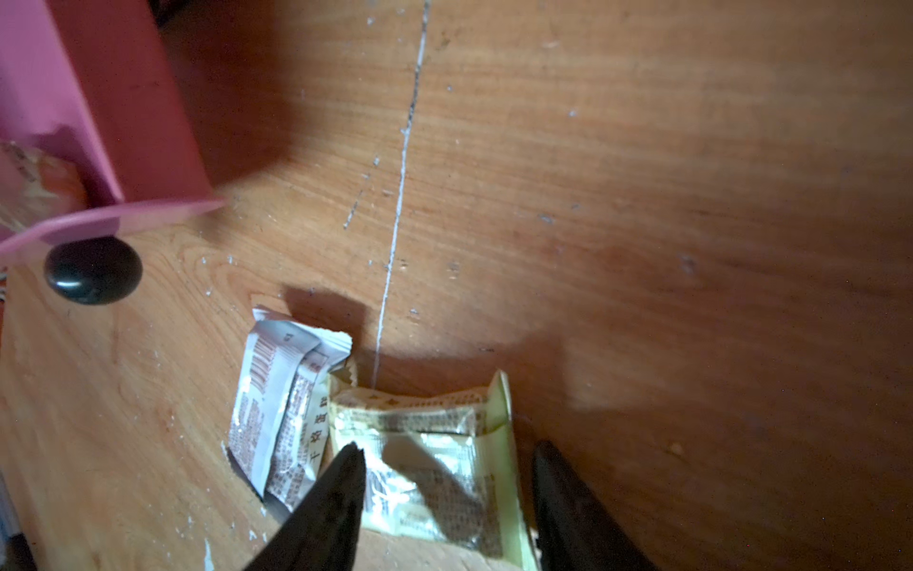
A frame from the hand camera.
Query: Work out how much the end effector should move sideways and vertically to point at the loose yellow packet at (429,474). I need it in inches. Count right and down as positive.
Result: -0.2, 0.0
